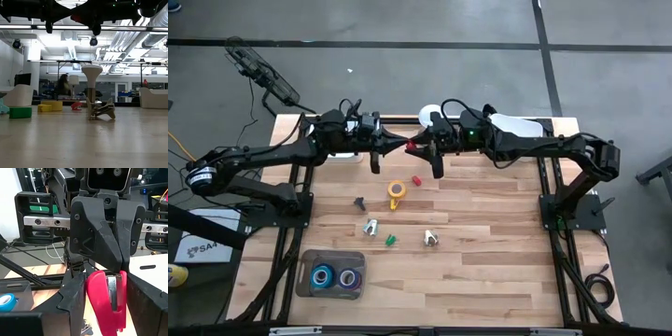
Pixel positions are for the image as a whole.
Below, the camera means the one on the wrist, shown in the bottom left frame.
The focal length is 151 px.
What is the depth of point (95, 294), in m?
0.094
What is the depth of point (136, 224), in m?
0.154
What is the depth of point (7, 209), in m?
3.138
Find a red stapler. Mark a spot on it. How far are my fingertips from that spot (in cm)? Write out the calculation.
Where the fingertips would meet: at (107, 277), depth ≈ 10.9 cm
Red stapler: at (106, 299), depth ≈ 9.5 cm
Forward = object depth − fingertip depth = 9.5 − 10.9 = -1.4 cm
Right of the fingertips ≈ -0.2 cm
Down from the fingertips ≈ 1.1 cm
Total distance = √(forward² + right² + down²) = √((-1.4)² + (-0.2)² + 1.1²) = 1.8 cm
